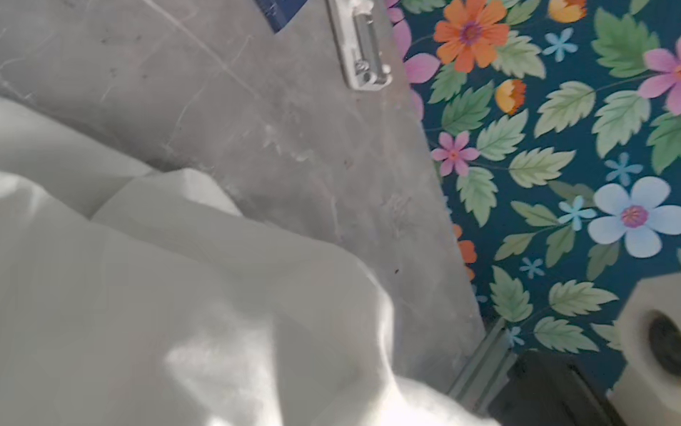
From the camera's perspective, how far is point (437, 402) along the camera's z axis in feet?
0.524

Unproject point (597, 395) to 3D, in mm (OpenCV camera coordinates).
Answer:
(95, 66, 205)

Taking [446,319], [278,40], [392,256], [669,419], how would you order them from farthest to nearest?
[446,319]
[392,256]
[278,40]
[669,419]

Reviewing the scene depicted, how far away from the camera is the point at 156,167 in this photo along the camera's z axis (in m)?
0.311

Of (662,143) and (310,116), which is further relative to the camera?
(662,143)

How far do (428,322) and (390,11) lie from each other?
0.419 meters

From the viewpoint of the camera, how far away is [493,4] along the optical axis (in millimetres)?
660

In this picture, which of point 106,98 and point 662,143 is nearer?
point 106,98

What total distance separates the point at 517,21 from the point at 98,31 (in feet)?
1.708

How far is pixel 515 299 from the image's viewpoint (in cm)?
74.9

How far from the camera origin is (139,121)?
30.9 centimetres

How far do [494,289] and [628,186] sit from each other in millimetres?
209

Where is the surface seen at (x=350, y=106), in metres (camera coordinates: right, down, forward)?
(0.004, -0.106, 0.532)

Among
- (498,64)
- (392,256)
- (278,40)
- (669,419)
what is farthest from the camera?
(498,64)

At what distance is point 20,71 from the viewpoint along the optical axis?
24.9cm

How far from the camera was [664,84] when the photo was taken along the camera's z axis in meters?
0.600

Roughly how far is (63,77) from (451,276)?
1.663 feet

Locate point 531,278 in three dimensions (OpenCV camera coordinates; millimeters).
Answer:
(253, 87, 727)

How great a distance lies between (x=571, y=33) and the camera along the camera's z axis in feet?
2.062

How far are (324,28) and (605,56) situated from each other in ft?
1.061

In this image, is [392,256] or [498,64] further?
[498,64]

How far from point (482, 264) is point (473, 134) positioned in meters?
0.180

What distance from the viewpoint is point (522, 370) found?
20.9cm
